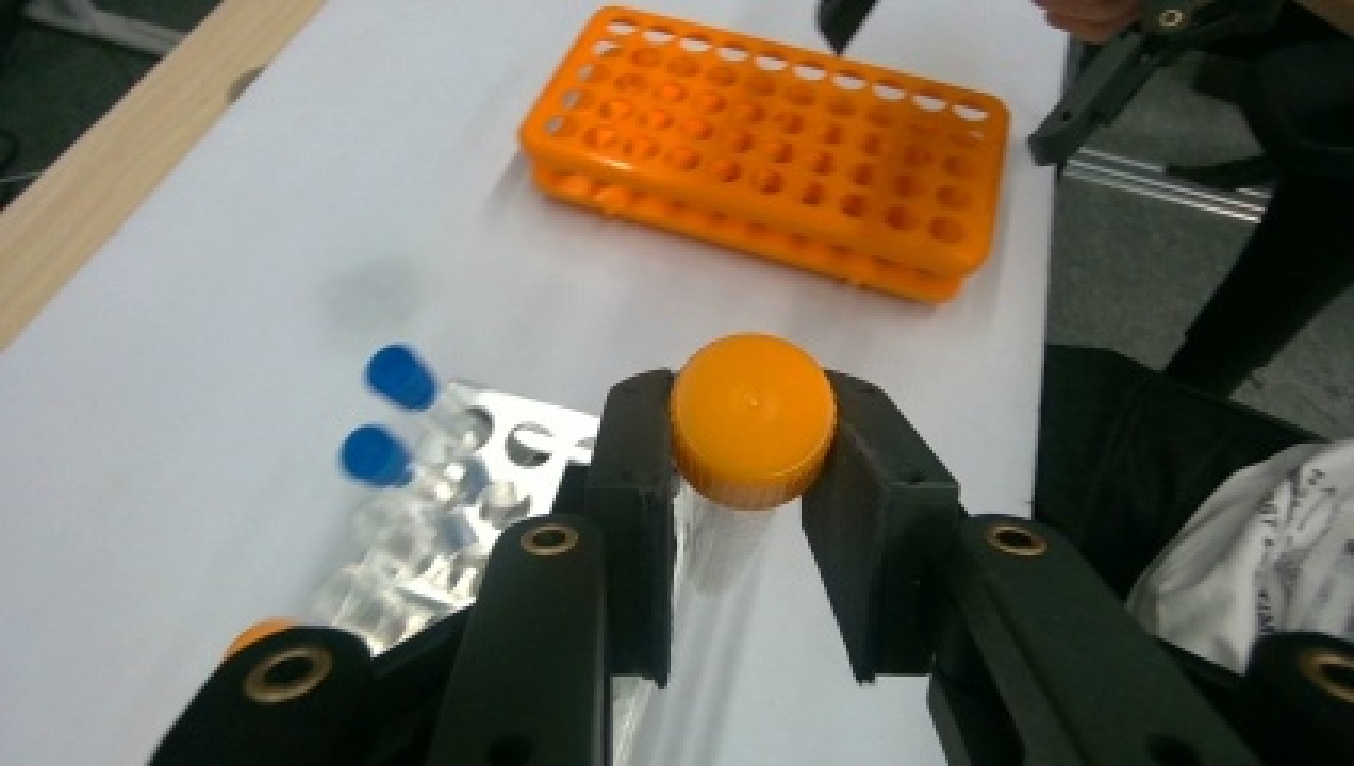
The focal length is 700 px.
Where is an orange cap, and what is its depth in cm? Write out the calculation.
Pixel: (755, 406)
Edge pixels: (753, 336), (753, 509)
Apparent size = 509 − 336 = 173 px
Physical size ≈ 2.4 cm
Depth = focal length × physical size ÷ apparent size = 700 × 2.4 ÷ 173 = 9.7 cm
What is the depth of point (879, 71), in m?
0.384
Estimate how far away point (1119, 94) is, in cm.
21.2
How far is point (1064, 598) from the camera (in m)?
0.062
